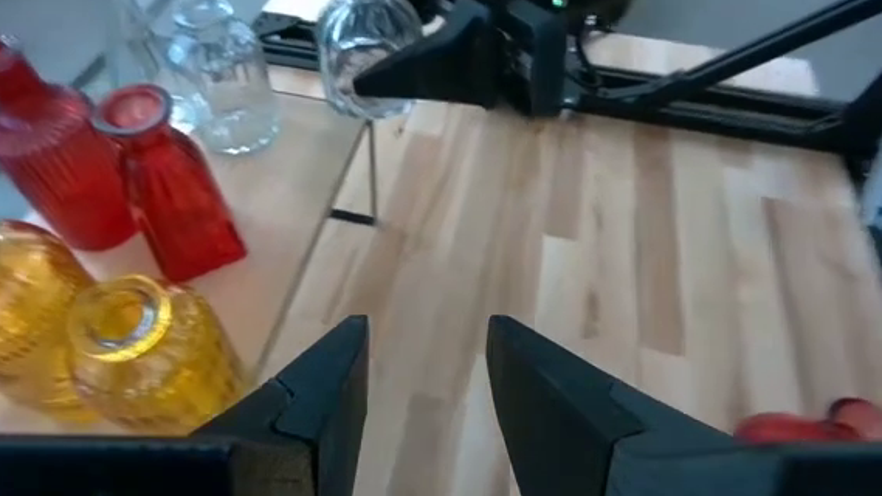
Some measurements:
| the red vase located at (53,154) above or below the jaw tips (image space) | Above |
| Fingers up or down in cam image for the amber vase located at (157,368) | Down |
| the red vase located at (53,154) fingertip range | 9.8in |
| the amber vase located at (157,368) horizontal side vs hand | Left |
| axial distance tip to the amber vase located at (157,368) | 2.7in |
